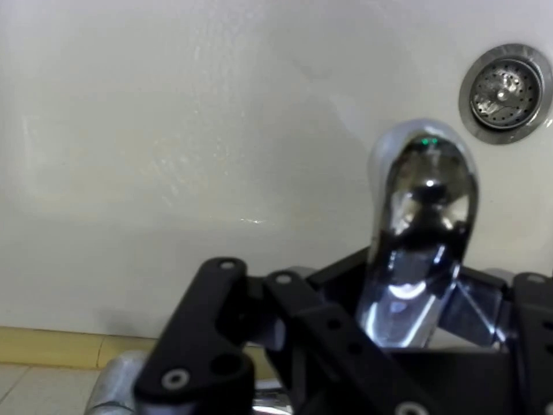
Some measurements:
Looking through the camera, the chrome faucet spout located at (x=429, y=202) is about 0.126 m away.
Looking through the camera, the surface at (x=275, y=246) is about 0.501 m away.
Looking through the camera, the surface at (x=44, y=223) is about 0.473 m away.
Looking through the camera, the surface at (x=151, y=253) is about 0.445 m away.
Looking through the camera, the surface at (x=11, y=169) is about 0.468 m away.
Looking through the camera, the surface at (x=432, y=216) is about 0.126 m away.
